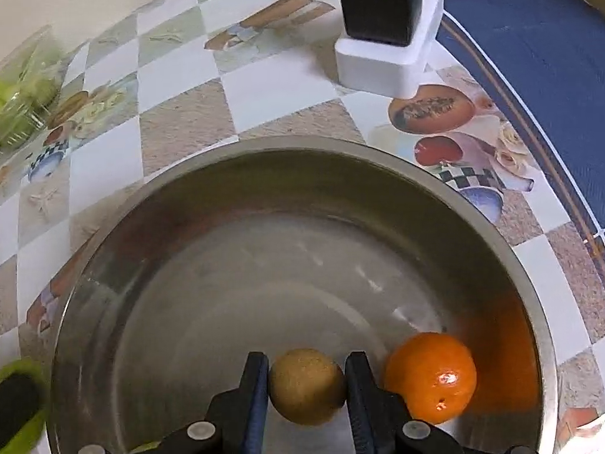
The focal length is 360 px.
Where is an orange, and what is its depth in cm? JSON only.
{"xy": [431, 378], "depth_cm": 11.8}
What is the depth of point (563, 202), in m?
0.15
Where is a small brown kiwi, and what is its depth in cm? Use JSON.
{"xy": [307, 389], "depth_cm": 10.7}
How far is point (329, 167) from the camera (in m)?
0.15
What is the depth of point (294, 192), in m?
0.17
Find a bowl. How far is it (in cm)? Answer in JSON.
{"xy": [98, 271], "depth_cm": 16.4}
